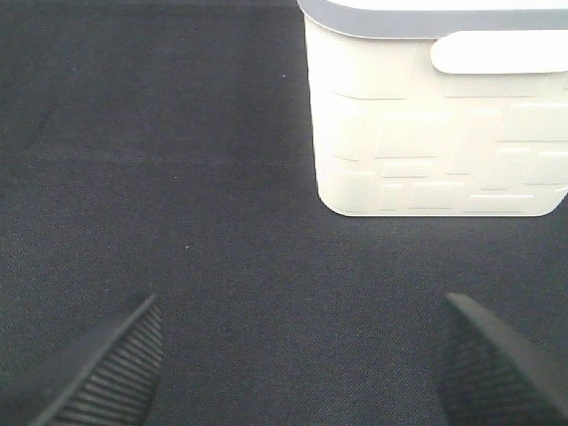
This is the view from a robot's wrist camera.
The depth of the white bin @ (457, 128) is 13.3 in.
Taking depth into account, the point at (244, 381) and the white bin @ (457, 128) are 9.0 in apart.
Going straight from the point at (89, 76) to the point at (217, 156) covers 7.6 in.
In camera coordinates, the point at (89, 76) has a depth of 22.0 in.
